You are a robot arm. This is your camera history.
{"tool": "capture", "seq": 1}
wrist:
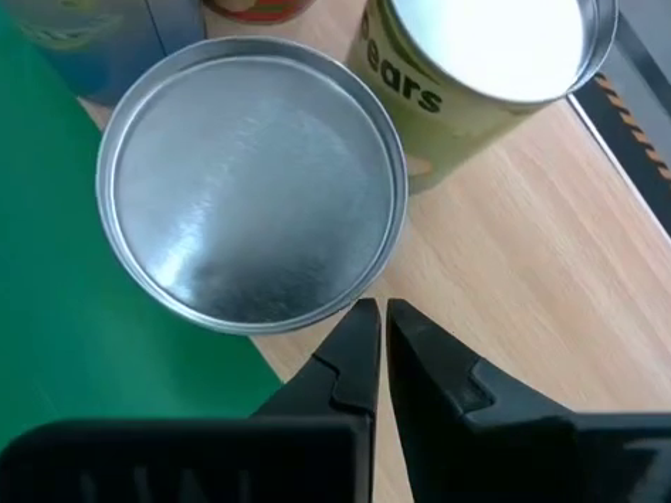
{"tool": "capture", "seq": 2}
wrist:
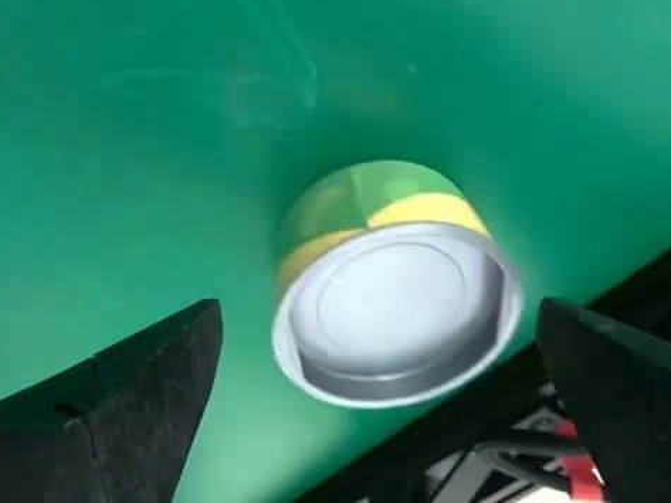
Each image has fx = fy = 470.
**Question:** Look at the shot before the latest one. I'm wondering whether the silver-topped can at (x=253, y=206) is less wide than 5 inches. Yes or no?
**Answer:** yes

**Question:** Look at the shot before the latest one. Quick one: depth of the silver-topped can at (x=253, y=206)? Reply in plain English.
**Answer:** The camera sees the silver-topped can at (x=253, y=206) at a depth of 4.4 inches.

